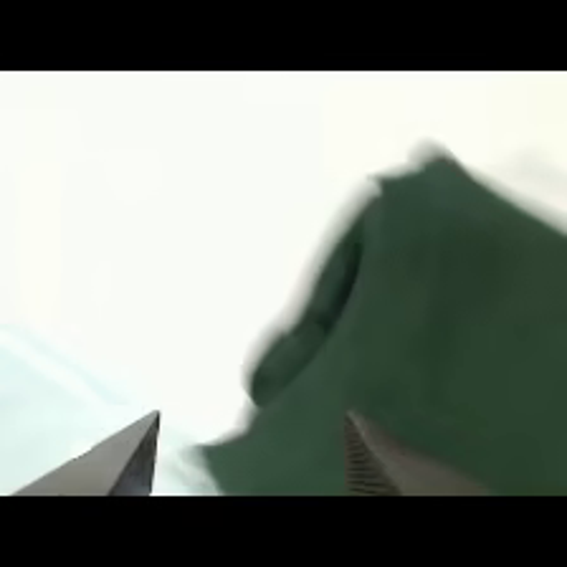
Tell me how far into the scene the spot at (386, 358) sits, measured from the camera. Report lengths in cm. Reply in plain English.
Roughly 26.5 cm.

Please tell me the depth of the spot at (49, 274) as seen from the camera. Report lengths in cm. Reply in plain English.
41.6 cm.

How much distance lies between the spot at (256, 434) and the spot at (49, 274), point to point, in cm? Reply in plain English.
Roughly 20.4 cm.

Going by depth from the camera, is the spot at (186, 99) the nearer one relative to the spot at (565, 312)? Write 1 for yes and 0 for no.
0

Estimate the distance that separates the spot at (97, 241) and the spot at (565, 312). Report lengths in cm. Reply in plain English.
approx 27.8 cm

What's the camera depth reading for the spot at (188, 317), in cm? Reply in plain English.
It's roughly 33.8 cm from the lens.

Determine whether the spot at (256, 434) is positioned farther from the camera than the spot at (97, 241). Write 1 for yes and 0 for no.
0

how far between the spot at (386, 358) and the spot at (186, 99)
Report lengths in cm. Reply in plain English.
My estimate is 18.6 cm.

